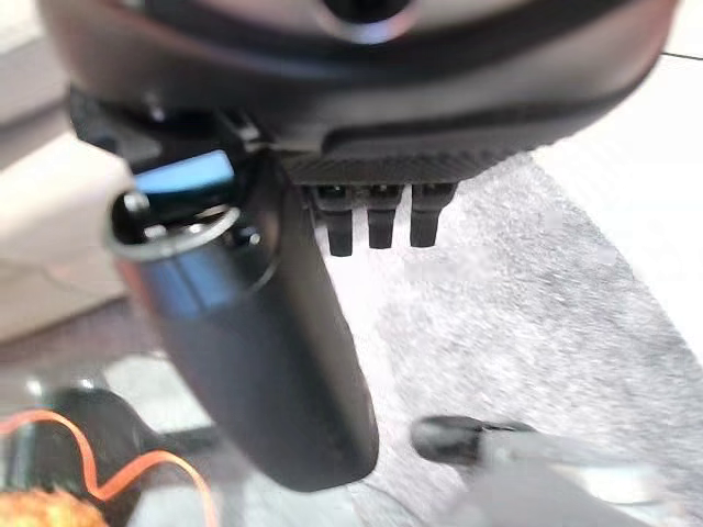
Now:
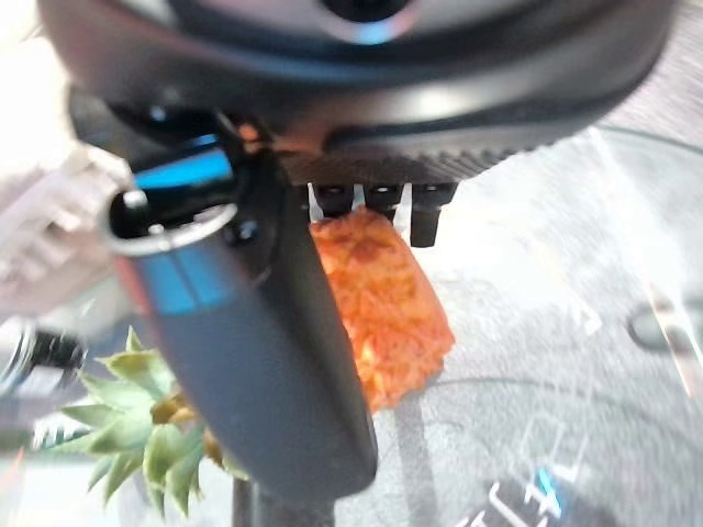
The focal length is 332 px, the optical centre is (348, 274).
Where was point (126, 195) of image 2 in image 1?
on the gripper
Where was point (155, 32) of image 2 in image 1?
on the gripper
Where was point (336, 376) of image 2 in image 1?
on the gripper
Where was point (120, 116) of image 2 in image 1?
on the gripper
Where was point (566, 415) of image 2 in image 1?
out of view
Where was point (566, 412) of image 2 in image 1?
out of view
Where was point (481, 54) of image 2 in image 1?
on the gripper
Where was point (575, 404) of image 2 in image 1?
out of view
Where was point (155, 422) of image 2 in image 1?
out of view
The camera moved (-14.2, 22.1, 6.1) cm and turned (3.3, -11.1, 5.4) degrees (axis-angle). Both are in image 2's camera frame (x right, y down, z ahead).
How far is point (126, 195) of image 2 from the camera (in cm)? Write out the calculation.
In image 1: it moves with the camera, so can't triangulate
Depth ≈ 5.1 cm
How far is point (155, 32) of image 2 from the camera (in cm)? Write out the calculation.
In image 1: it moves with the camera, so can't triangulate
Depth ≈ 3.8 cm
